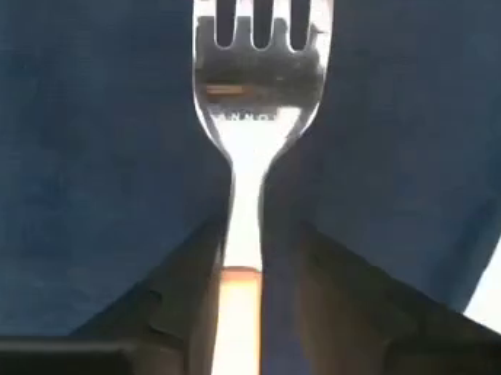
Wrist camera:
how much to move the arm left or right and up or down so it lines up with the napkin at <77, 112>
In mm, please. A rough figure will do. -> 39 millimetres left / 29 millimetres up
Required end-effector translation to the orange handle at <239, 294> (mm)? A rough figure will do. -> 3 millimetres left / 13 millimetres down / 3 millimetres back
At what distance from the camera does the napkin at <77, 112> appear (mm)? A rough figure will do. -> around 104 millimetres
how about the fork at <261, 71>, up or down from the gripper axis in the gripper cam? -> up
